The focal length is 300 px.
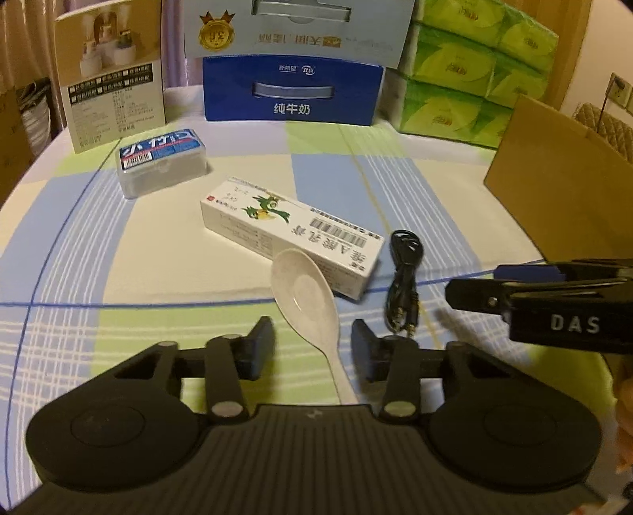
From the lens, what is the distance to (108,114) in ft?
0.88

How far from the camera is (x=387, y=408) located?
6.1cm

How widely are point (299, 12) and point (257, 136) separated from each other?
0.16 meters

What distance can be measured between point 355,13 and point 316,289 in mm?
325

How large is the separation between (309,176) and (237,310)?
0.16 meters

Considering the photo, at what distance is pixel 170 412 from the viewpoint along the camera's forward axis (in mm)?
54

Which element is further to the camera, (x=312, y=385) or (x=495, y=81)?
(x=495, y=81)

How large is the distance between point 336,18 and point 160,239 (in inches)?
12.22

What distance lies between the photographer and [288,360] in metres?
0.16

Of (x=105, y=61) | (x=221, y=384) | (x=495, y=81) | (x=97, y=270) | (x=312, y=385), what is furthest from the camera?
(x=495, y=81)

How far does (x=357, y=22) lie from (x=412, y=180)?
208mm

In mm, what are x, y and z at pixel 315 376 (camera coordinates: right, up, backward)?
(1, -68, -153)

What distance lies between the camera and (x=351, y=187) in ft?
0.90

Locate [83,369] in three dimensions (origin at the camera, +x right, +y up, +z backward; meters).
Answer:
(-0.139, -0.070, -0.127)

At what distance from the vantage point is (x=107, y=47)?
0.684 ft

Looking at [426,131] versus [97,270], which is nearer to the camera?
[97,270]

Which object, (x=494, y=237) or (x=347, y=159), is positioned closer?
(x=494, y=237)

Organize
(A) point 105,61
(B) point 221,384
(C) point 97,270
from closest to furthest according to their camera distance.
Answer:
1. (B) point 221,384
2. (C) point 97,270
3. (A) point 105,61

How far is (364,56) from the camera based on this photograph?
31.1 centimetres

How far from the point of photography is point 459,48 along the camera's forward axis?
0.957 feet

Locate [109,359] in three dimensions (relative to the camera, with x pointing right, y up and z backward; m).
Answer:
(-0.121, -0.063, -0.136)

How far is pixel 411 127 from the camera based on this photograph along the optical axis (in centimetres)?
38.1

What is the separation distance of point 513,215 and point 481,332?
0.595ft
